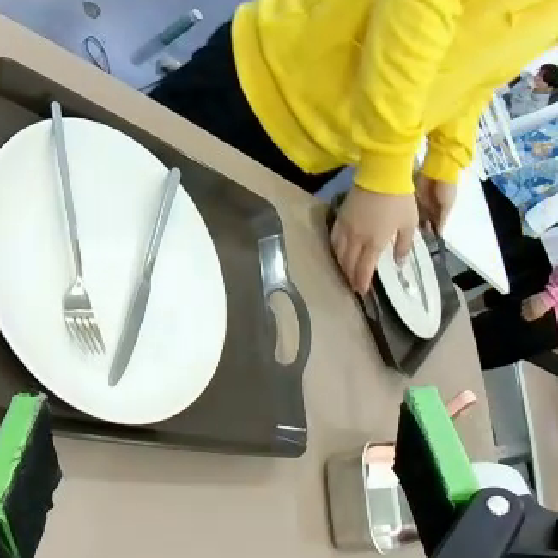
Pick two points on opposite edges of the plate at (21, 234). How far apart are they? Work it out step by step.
Actual size ≈ 25.2 cm
Edges: (28, 127), (171, 415)
Apparent size = sqrt((171 - 28)^2 + (415 - 127)^2) = 322 px
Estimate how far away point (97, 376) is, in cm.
44.5
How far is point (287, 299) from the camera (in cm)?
71.6
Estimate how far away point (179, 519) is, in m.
0.468
